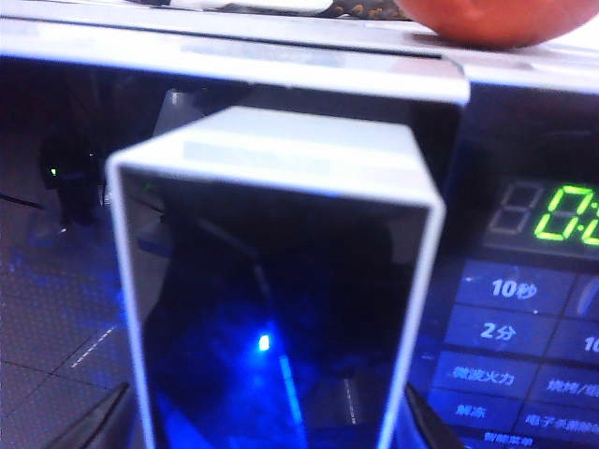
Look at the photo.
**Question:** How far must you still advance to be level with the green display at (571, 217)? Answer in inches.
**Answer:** 1.1 in

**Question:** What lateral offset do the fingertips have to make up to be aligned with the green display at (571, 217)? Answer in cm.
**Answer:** 7.2 cm to the right

